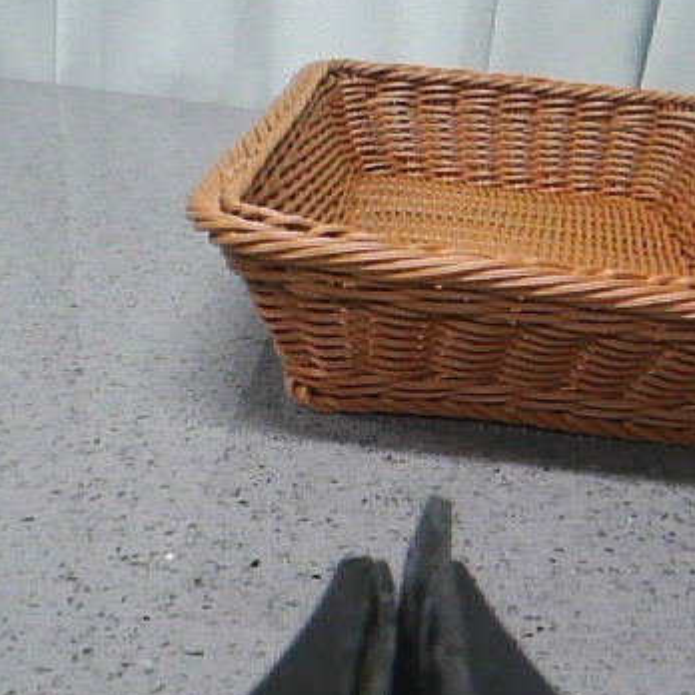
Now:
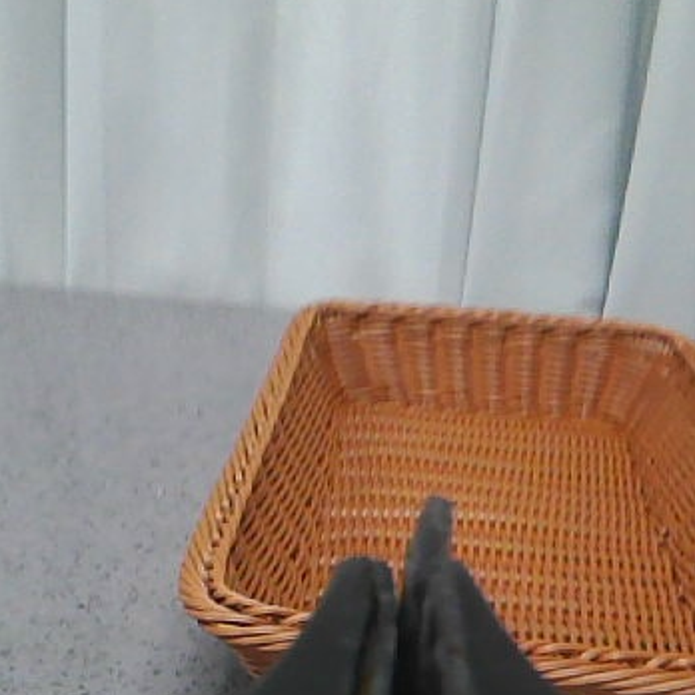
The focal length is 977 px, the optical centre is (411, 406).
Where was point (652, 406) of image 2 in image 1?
[692, 175]
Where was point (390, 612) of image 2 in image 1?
on the gripper
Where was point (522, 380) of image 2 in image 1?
[551, 155]
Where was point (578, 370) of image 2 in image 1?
[611, 145]
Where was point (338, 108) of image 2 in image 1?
out of view
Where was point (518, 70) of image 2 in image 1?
out of view
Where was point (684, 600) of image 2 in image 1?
out of view
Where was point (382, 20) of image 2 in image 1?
out of view
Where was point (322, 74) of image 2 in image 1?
out of view
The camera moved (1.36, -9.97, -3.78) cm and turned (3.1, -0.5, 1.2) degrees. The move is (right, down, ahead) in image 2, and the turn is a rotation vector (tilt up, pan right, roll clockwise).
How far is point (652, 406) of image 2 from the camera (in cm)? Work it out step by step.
In image 1: (692, 175)
Lens distortion: small
Corrected for the turn = (692, 175) rotated by (-3.1, 0.5, -1.2) degrees = (694, 224)
Parallax in y = 224 - 406 = -182 px
Pixels from centre = 224 - 406 = -182 px
Depth = (focal length * move down - pixels from centre * move ahead) / parallax = (977 * (-9.97) - (-182) * (-3.78)) / (-182) = (-9740.69 - 687.96) / (-182) = -10428.65 / (-182) = 57.3 cm
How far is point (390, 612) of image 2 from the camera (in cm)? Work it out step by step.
In image 1: it moves with the camera, so can't triangulate
Depth ~ 11.4 cm
